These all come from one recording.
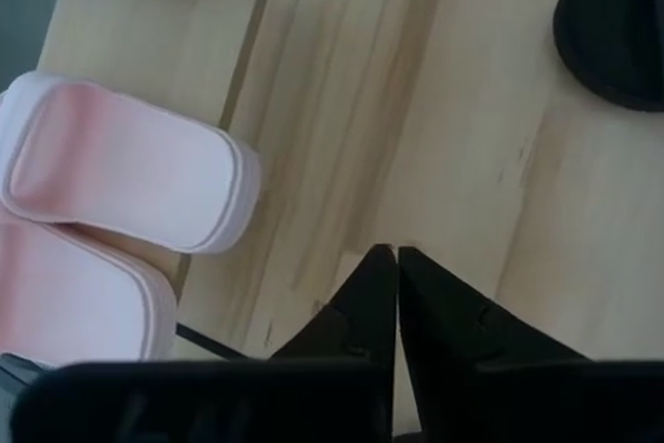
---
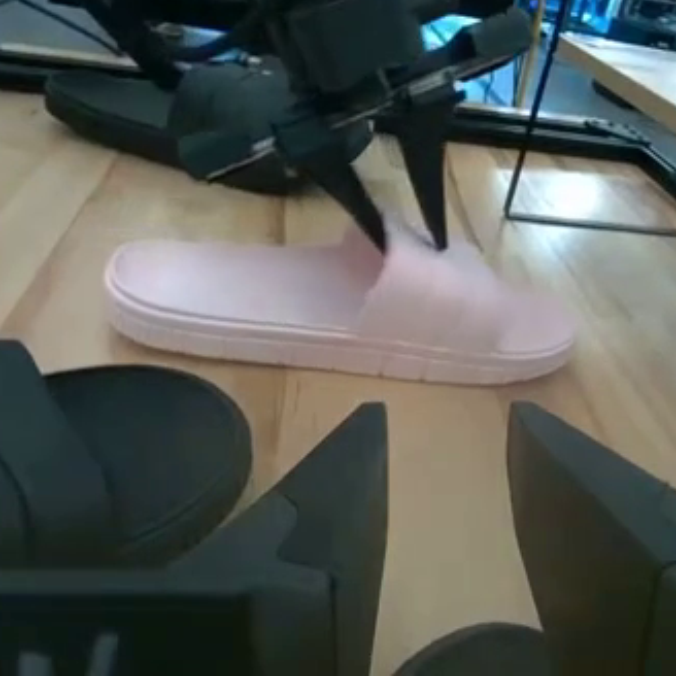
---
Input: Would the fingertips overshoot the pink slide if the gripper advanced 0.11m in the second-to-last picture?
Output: no
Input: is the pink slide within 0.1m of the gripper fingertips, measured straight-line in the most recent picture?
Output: no
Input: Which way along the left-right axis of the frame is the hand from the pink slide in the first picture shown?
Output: right
